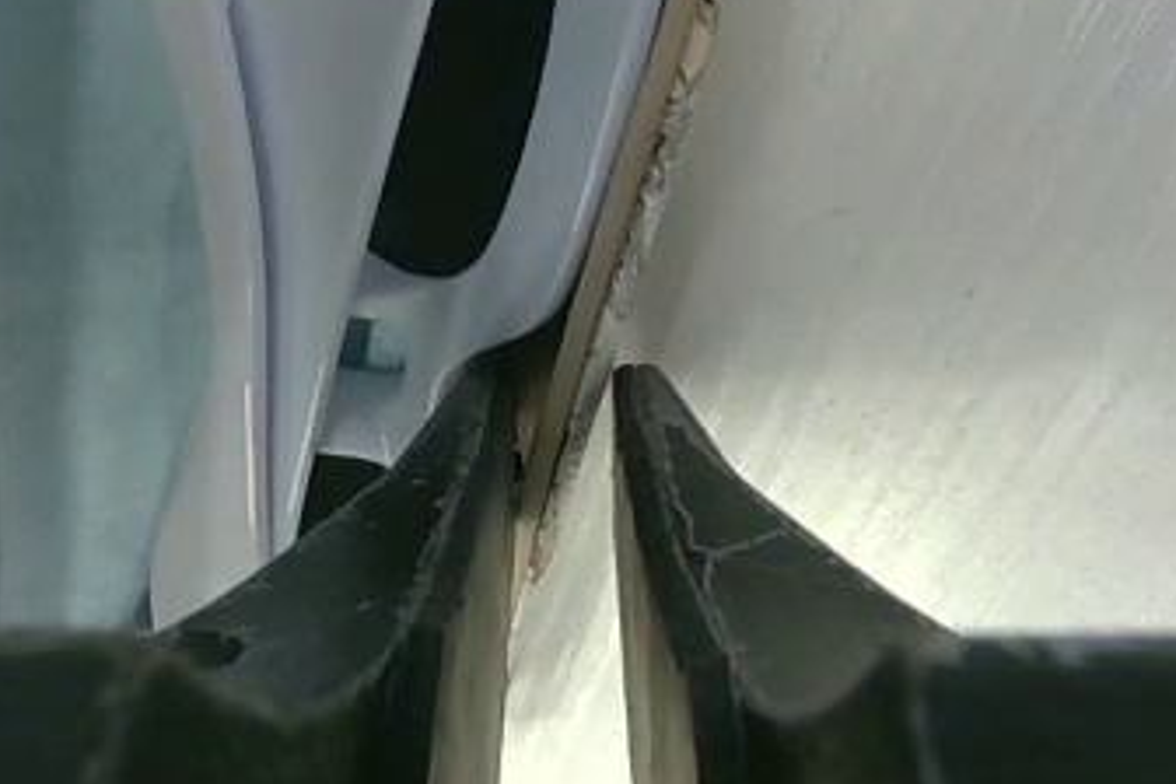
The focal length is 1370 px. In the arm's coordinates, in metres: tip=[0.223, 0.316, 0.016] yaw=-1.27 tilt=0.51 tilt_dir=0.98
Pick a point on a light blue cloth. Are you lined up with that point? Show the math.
Light blue cloth: pixel (78, 267)
Going straight down, the gripper lands at: (564, 389)
Gap right in the image: about -0.035 m
Gap up in the image: about 0.026 m
Image right, in the arm's axes = (cos(yaw), sin(yaw)) = (cos(-1.27), sin(-1.27)) = (0.296, -0.955)
Image up, in the arm's axes = (-sin(yaw), cos(yaw)) = (0.955, 0.296)
Move = gap right * image right + gap up * image up = -0.035 * (0.296, -0.955) + 0.026 * (0.955, 0.296) = (0.014, 0.041) m
Target = tip + move = (0.223, 0.316) + (0.014, 0.041) = (0.237, 0.357) m
Length of the move = sqrt(0.014^2 + 0.041^2) = 0.043 m
Lined up (within 0.02 m)? 0.043 >= 0.02, so no
